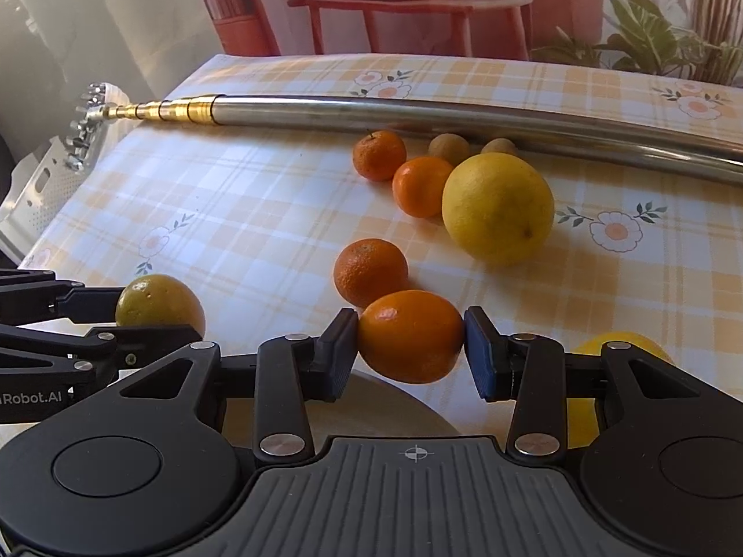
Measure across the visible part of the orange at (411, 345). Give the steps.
True size ≈ 2.9 cm
Edges: (411, 289), (411, 383)
Size in the image = 383 − 289 = 94 px
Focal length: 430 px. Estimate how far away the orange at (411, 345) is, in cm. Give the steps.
Depth = focal length × true size ÷ size in the image = 430 × 2.9 ÷ 94 = 13.3 cm
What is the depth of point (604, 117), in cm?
29.4
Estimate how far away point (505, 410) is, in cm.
17.3
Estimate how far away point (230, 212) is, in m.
0.293
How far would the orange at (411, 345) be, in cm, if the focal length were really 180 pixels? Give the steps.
Depth = focal length × true size ÷ size in the image = 180 × 2.9 ÷ 94 = 5.6 cm
